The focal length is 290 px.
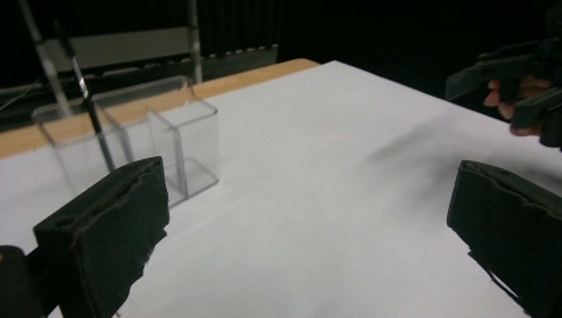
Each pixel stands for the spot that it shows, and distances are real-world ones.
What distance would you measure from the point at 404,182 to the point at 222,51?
2322mm

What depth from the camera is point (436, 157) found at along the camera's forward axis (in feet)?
1.31

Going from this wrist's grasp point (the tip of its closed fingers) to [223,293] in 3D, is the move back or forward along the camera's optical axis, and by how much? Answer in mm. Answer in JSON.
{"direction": "forward", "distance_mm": 105}

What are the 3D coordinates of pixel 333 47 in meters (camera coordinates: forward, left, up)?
(1.412, -0.265, 0.551)

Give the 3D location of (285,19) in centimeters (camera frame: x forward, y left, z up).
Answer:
(148.9, -3.1, 72.7)

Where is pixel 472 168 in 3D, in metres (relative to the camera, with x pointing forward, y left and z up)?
(0.081, -0.055, -0.003)

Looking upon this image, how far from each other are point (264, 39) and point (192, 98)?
8.369ft

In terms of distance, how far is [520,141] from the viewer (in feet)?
1.50

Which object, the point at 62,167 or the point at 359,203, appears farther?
the point at 359,203

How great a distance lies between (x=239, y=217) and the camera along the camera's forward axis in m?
0.28

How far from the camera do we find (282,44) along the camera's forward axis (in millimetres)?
1563

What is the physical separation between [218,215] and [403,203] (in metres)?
0.20

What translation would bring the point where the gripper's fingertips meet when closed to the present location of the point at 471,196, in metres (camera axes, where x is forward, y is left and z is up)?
(-0.032, -0.044, -0.004)

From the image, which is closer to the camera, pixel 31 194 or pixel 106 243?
pixel 106 243

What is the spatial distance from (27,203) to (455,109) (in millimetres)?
639

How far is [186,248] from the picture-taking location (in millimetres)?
245

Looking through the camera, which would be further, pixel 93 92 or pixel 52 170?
pixel 93 92

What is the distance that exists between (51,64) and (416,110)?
1.57m

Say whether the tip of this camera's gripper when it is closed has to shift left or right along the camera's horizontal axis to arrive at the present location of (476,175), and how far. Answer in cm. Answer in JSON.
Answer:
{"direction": "right", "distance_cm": 4.4}

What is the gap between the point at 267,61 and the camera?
7.987 ft

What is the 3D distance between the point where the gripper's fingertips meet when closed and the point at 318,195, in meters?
0.21

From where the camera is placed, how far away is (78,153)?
0.19 meters

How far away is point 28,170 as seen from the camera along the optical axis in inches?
11.88

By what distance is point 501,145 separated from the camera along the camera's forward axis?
17.43 inches

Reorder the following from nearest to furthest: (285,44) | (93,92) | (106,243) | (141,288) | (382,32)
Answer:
(106,243) → (141,288) → (382,32) → (285,44) → (93,92)

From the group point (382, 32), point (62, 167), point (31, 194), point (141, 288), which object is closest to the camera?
point (62, 167)

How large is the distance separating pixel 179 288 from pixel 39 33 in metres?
1.54
